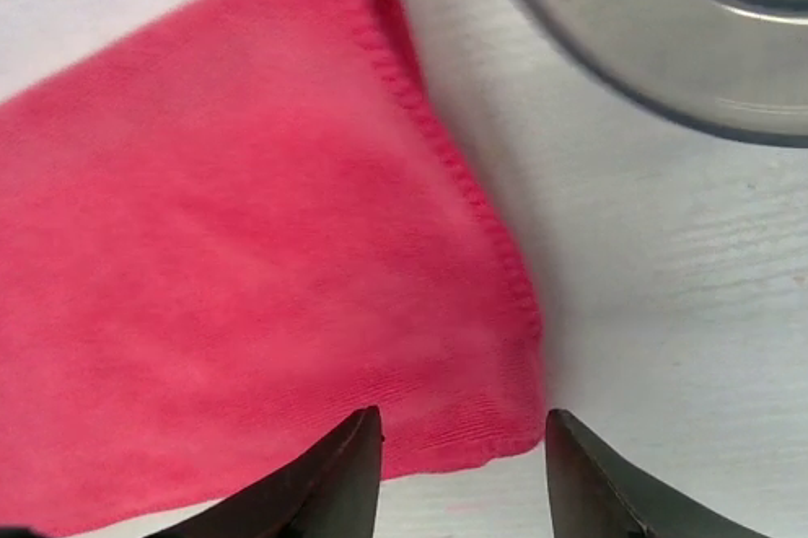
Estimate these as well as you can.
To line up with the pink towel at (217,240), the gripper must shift left.
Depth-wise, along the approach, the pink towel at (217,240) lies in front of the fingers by 5.0 centimetres.
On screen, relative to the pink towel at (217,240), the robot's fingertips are lower.
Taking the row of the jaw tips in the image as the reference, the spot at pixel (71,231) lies above it.
